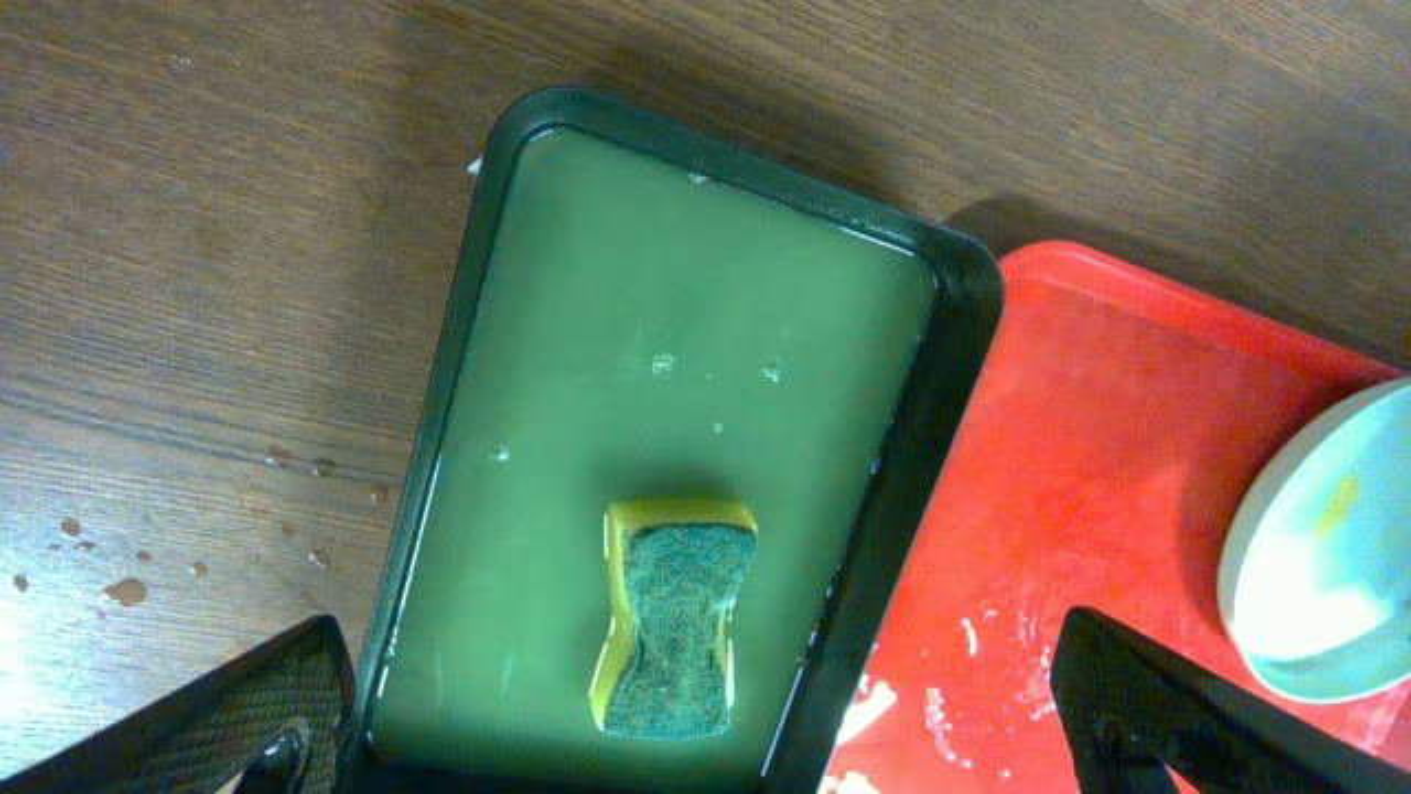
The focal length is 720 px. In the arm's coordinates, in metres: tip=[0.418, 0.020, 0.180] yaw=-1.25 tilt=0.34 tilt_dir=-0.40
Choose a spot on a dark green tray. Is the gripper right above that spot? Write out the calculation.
Dark green tray: at (576, 109)
Spot straight below the gripper: (593, 389)
Offset right in the image ≈ -0.006 m
Offset up in the image ≈ 0.097 m
Image right, in the arm's axes = (cos(yaw), sin(yaw)) = (cos(-1.25), sin(-1.25)) = (0.315, -0.949)
Image up, in the arm's axes = (-sin(yaw), cos(yaw)) = (0.949, 0.315)
Move = offset right × image right + offset up × image up = -0.006 × (0.315, -0.949) + 0.097 × (0.949, 0.315) = (0.090, 0.036) m
Target = tip + move = (0.418, 0.020) + (0.090, 0.036) = (0.508, 0.056) m
Length of the move = √(0.090² + 0.036²) = 0.097 m
Lined up (within 0.02 m)? 0.097 ≥ 0.02, so no
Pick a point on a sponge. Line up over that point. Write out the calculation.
Sponge: at (677, 541)
Spot straight below the gripper: (593, 389)
Offset right in the image ≈ 0.028 m
Offset up in the image ≈ -0.053 m
Image right, in the arm's axes = (cos(yaw), sin(yaw)) = (cos(-1.25), sin(-1.25)) = (0.315, -0.949)
Image up, in the arm's axes = (-sin(yaw), cos(yaw)) = (0.949, 0.315)
Move = offset right × image right + offset up × image up = 0.028 × (0.315, -0.949) + (-0.053) × (0.949, 0.315) = (-0.041, -0.043) m
Target = tip + move = (0.418, 0.020) + (-0.041, -0.043) = (0.377, -0.023) m
Length of the move = √((-0.041)² + (-0.043)²) = 0.059 m
Lined up before moving (within 0.02 m)? 0.059 ≥ 0.02, so no
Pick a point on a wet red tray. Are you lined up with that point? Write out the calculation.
Wet red tray: at (1149, 387)
Spot straight below the gripper: (593, 389)
Offset right in the image ≈ 0.261 m
Offset up in the image ≈ -0.009 m
Image right, in the arm's axes = (cos(yaw), sin(yaw)) = (cos(-1.25), sin(-1.25)) = (0.315, -0.949)
Image up, in the arm's axes = (-sin(yaw), cos(yaw)) = (0.949, 0.315)
Move = offset right × image right + offset up × image up = 0.261 × (0.315, -0.949) + (-0.009) × (0.949, 0.315) = (0.074, -0.251) m
Target = tip + move = (0.418, 0.020) + (0.074, -0.251) = (0.492, -0.231) m
Length of the move = √(0.074² + (-0.251)²) = 0.262 m
Lined up (within 0.02 m)? 0.262 ≥ 0.02, so no
